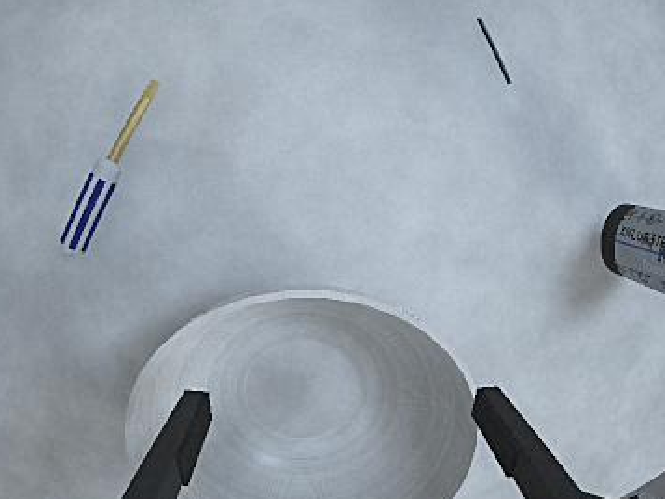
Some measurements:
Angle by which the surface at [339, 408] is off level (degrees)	0
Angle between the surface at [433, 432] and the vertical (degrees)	27
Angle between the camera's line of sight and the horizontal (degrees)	78
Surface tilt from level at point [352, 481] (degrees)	52
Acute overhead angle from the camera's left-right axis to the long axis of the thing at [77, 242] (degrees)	57
